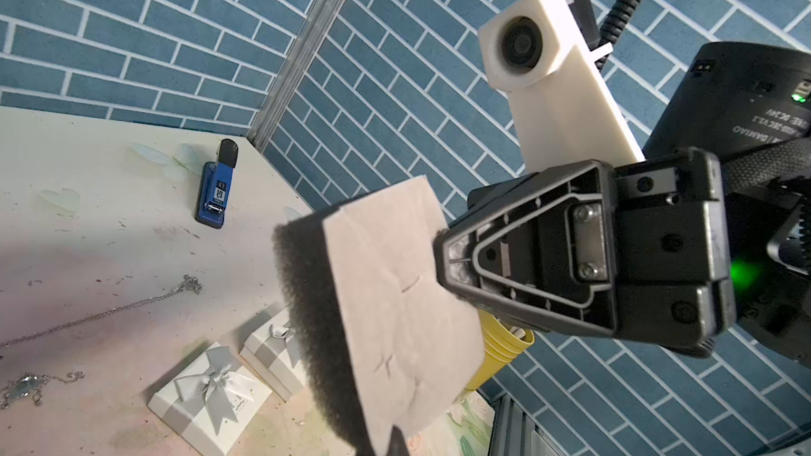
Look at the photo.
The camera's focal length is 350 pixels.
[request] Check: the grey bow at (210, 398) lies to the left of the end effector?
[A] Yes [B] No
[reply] [A] Yes
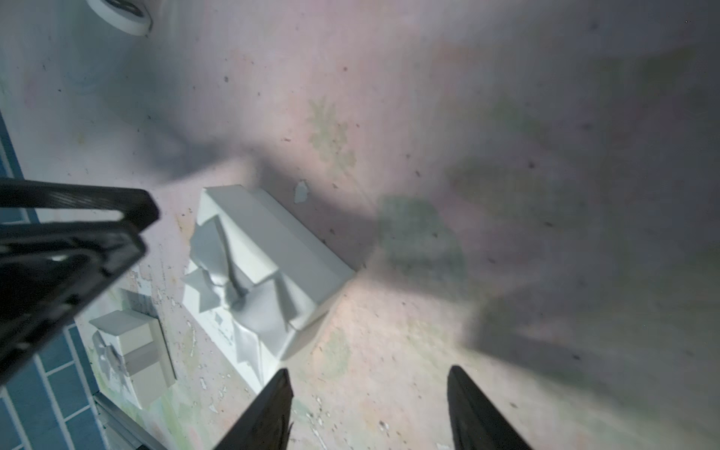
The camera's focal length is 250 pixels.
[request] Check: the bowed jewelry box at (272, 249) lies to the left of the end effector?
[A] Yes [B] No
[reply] [A] Yes
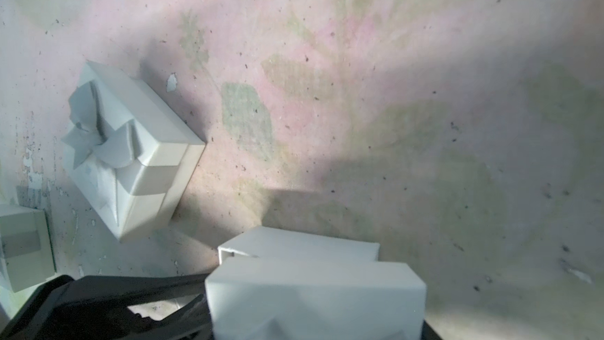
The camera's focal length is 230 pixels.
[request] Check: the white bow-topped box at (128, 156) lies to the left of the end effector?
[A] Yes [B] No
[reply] [A] Yes
